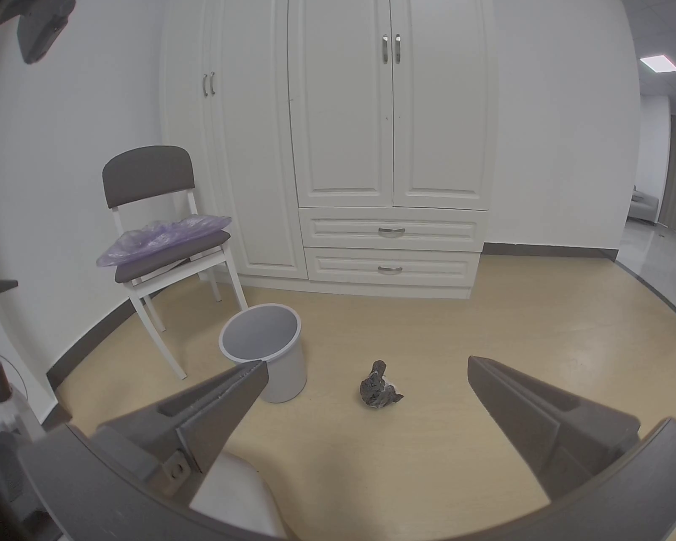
Looking through the camera, point (305, 314) is about 98.7cm away.
The real-world distance between point (539, 103) and point (305, 314) is approximately 185.3cm.
The 3D distance between point (433, 145) and point (456, 360) comes to 77.9cm.
Between point (266, 284) and point (433, 145), the one closer to the camera is point (433, 145).
